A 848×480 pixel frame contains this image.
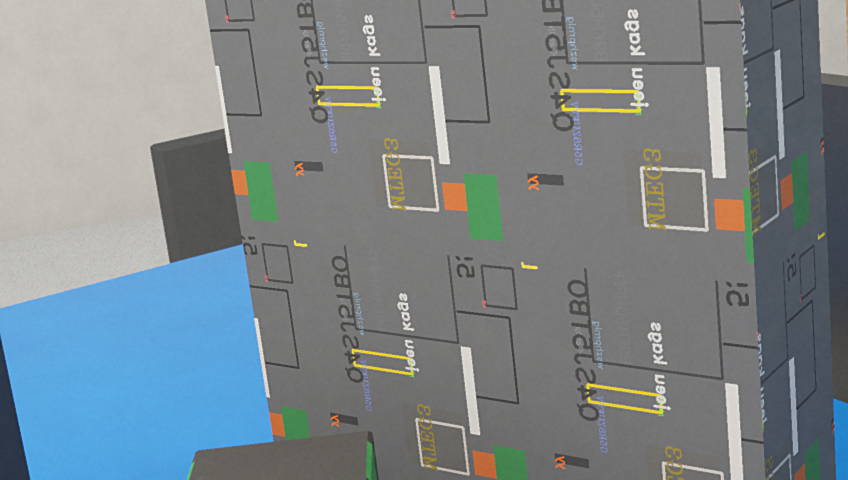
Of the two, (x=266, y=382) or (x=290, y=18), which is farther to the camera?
(x=266, y=382)

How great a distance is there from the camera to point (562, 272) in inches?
16.99

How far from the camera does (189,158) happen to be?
1.954 metres

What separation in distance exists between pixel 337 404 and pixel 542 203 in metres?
0.120

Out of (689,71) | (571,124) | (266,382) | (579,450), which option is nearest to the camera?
(689,71)

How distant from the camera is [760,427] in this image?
0.408 meters

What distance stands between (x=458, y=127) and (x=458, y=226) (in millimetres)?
32

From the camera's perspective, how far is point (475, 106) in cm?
43.2

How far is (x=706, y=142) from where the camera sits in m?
0.392

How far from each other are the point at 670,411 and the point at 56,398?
0.475 metres

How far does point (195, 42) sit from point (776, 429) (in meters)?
3.518

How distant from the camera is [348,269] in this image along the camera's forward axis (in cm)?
48.1

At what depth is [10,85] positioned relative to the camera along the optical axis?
374.2cm

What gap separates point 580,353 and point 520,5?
105 millimetres

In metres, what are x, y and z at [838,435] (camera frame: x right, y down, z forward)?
(0.186, 0.088, 0.650)

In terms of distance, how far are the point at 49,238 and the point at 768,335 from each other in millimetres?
3560

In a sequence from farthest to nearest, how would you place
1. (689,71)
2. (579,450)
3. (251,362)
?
(251,362) → (579,450) → (689,71)

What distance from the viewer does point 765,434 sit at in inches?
16.13

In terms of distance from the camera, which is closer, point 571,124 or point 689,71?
point 689,71

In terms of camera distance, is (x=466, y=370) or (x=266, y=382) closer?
(x=466, y=370)

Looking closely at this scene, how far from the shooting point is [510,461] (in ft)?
1.525

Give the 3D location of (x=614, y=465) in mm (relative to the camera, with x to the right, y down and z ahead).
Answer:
(58, 69, 441)

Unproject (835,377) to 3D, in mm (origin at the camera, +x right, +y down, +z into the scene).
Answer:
(217, 73, 767)
